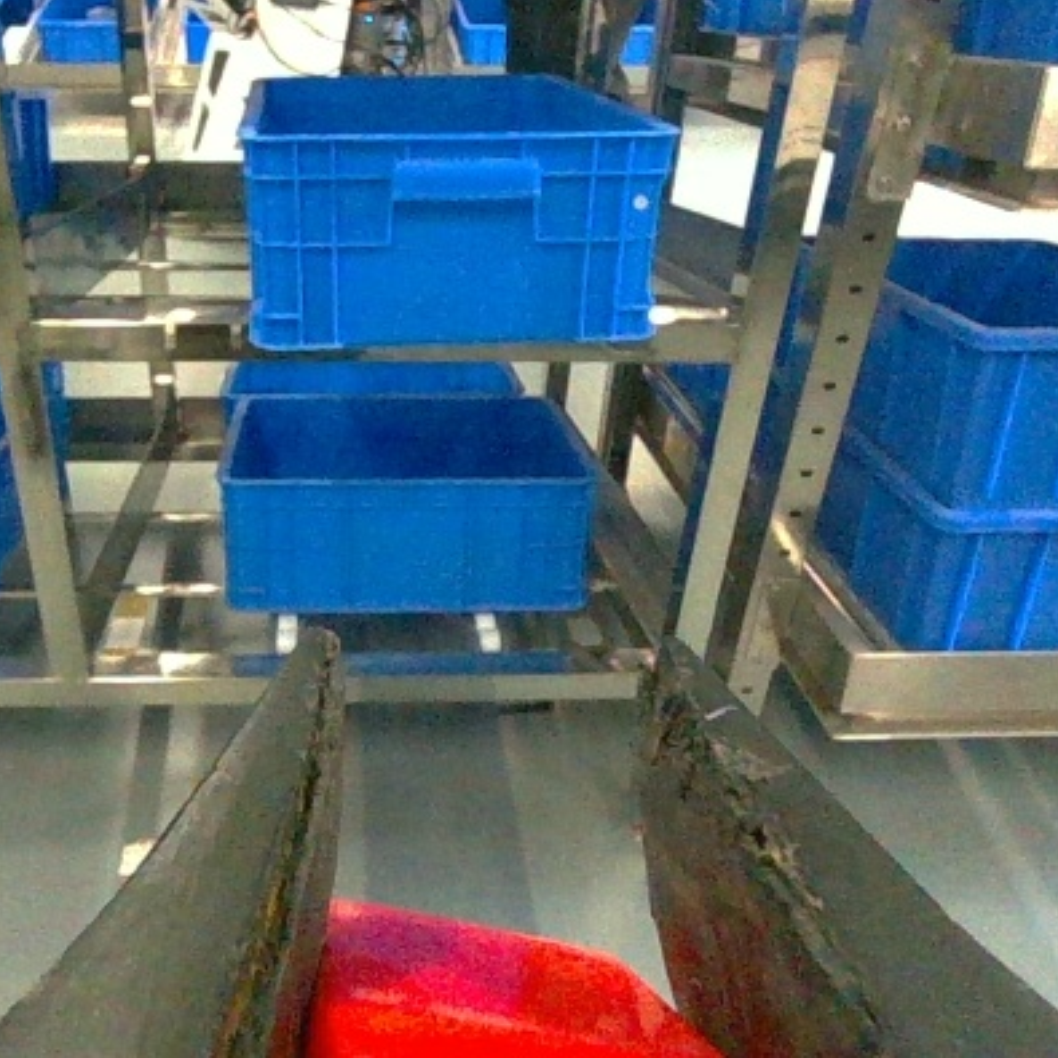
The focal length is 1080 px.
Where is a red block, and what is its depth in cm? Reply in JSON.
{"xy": [411, 984], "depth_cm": 8.1}
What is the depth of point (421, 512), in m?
1.189
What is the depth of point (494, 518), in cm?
119.6
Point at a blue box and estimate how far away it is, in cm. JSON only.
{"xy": [424, 207], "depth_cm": 78.7}
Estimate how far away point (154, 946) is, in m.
0.064
